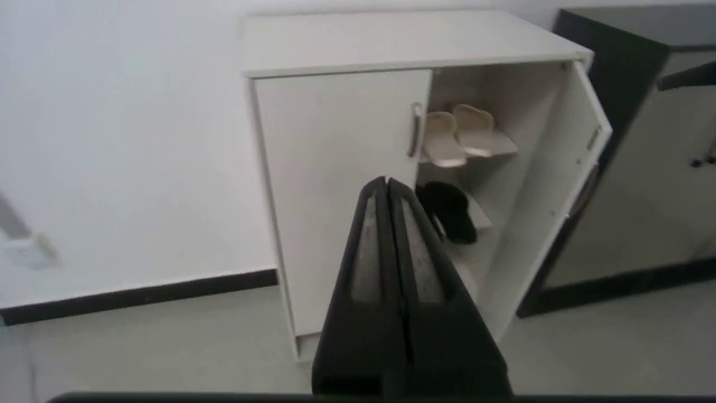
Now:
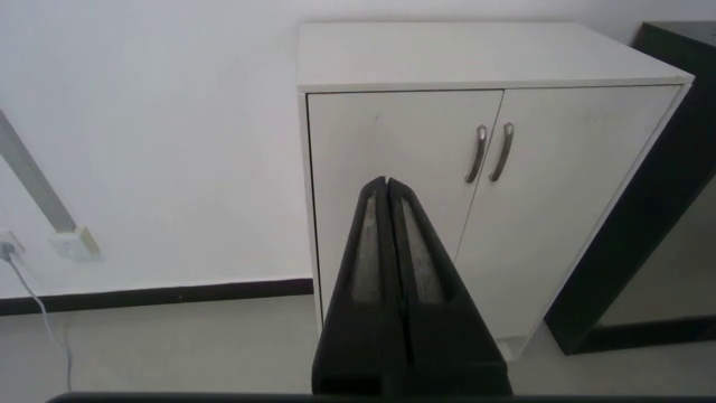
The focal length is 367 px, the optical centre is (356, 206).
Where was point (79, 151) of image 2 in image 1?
[30, 154]
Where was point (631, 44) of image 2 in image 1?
[551, 28]
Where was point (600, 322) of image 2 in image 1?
[547, 284]
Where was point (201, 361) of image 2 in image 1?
[173, 357]
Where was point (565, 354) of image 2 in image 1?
[519, 317]
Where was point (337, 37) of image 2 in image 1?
[280, 29]
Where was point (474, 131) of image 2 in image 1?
[410, 108]
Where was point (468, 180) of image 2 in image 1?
[409, 155]
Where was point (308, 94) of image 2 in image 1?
[253, 79]
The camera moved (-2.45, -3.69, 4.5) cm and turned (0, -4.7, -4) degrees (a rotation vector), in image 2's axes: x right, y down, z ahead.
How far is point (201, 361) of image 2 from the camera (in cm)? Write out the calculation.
Match in image 1: (173, 357)
Lens distortion: small
With the camera's turn undone = (173, 357) rotated by (0, 4.7, 4) degrees = (200, 340)
Disparity in y = 340 − 361 = -21 px
Pixels from centre = 340 − 206 = 134 px
Depth = (focal length × move down − pixels from centre × move ahead) / disparity = (367 × (-3.69) − 134 × 4.5) / (-21) = (-1354.23 − 603) / (-21) = -1957.23 / (-21) = 93.2 cm
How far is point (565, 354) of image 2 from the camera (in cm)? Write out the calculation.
Match in image 1: (519, 317)
Lens distortion: small
With the camera's turn undone = (519, 317) rotated by (0, 4.7, 4) degrees = (548, 334)
Disparity in y = 334 − 354 = -20 px
Pixels from centre = 334 − 206 = 128 px
Depth = (focal length × move down − pixels from centre × move ahead) / disparity = (367 × (-3.69) − 128 × 4.5) / (-20) = (-1354.23 − 576) / (-20) = -1930.23 / (-20) = 96.5 cm
